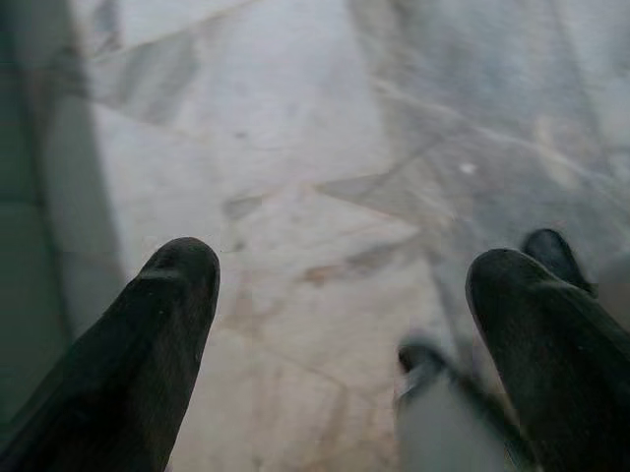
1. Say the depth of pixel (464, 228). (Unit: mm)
Approximately 649 mm
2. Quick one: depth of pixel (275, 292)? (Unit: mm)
Approximately 698 mm
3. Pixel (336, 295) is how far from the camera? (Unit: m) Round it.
Approximately 0.68 m
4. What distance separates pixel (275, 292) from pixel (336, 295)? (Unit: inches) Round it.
Approximately 4 in
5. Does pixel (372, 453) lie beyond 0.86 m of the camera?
No
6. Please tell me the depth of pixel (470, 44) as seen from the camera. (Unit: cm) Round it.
Approximately 65 cm
